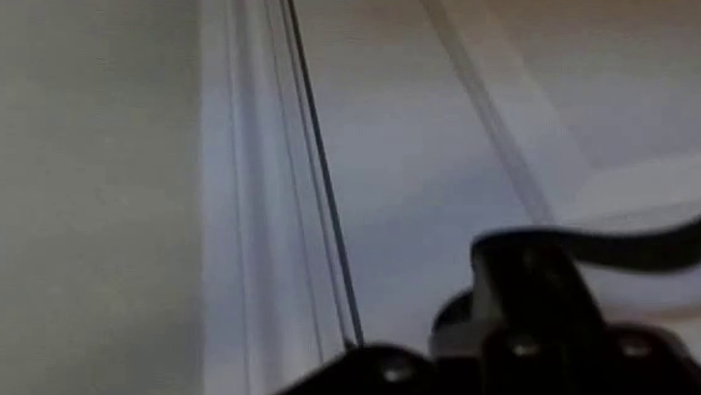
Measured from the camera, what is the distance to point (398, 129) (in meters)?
0.571

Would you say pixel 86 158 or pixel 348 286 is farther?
pixel 86 158

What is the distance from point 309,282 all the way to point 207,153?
0.511 ft

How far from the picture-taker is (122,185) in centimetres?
56.8

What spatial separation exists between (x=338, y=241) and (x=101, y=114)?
25.1 cm

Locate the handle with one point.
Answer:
(648, 246)

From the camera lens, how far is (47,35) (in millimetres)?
773

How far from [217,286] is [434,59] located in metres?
0.268

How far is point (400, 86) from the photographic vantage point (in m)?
0.621

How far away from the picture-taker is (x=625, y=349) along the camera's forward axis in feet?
0.414

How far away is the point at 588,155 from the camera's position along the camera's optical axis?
1.722ft

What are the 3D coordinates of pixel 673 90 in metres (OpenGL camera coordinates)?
(0.204, 0.068, -0.576)

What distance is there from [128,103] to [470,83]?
244mm

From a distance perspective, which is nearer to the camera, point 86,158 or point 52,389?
point 52,389

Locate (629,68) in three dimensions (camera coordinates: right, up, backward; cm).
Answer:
(18.6, 8.5, -60.8)

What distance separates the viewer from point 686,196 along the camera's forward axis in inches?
19.03

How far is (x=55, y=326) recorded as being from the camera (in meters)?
0.464

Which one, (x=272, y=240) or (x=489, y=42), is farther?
(x=489, y=42)
